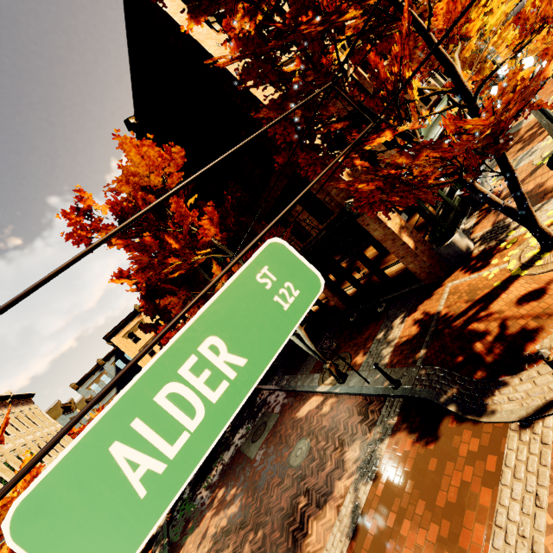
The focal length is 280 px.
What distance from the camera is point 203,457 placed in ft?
4.10

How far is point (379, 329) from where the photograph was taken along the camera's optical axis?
10500 mm

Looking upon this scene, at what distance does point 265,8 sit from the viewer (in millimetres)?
6457

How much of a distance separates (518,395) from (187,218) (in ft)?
27.1

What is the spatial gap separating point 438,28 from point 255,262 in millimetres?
8528

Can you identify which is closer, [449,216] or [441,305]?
[441,305]

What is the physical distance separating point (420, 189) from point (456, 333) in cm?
383

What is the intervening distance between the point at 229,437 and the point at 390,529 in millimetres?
12452

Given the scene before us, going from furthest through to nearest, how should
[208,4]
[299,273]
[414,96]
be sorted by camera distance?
[414,96] > [208,4] > [299,273]

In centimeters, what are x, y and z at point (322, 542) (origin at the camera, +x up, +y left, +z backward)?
(-580, -101, -604)

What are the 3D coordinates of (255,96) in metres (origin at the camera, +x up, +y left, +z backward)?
(5.88, 0.69, -9.03)

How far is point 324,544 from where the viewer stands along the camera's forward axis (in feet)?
19.5

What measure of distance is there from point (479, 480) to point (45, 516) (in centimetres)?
598

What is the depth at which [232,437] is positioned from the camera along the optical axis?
50.0ft

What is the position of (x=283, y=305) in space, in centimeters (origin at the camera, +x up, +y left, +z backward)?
(-17, -4, -166)

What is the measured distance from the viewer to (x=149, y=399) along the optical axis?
125cm

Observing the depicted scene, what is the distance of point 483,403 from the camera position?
5363 millimetres

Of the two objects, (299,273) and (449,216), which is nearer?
(299,273)

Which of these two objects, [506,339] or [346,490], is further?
[346,490]

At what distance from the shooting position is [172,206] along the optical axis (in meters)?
7.11

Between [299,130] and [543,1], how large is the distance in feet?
14.2

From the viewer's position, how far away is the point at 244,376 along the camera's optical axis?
1436mm

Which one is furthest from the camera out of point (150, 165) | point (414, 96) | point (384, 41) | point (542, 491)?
point (384, 41)
